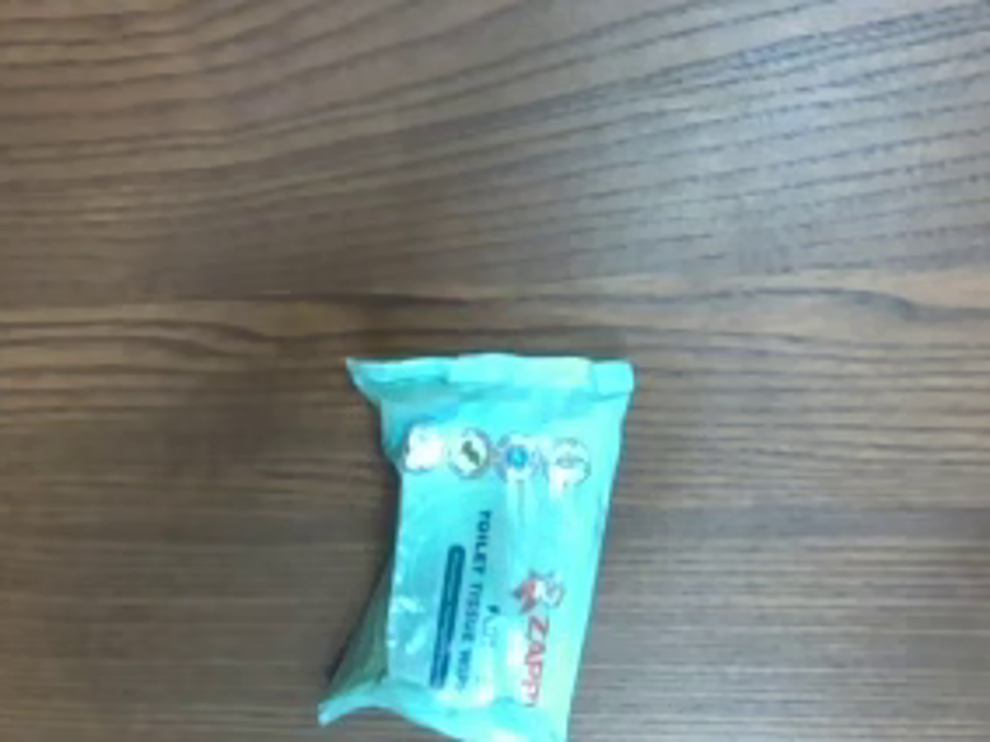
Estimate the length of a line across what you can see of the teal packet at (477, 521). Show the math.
True size ~ 11.8 cm
Endpoints: (458, 738), (493, 354)
Apparent size = sqrt((493 - 458)**2 + (738 - 354)**2) = 386 px
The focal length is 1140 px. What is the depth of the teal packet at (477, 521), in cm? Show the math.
Distance = focal length * true size / apparent size = 1140 * 11.8 / 386 = 34.8 cm
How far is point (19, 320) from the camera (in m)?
0.363
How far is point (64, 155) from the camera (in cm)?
35.3
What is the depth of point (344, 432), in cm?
36.1
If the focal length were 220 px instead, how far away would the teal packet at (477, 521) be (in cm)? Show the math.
Distance = focal length * true size / apparent size = 220 * 11.8 / 386 = 6.7 cm
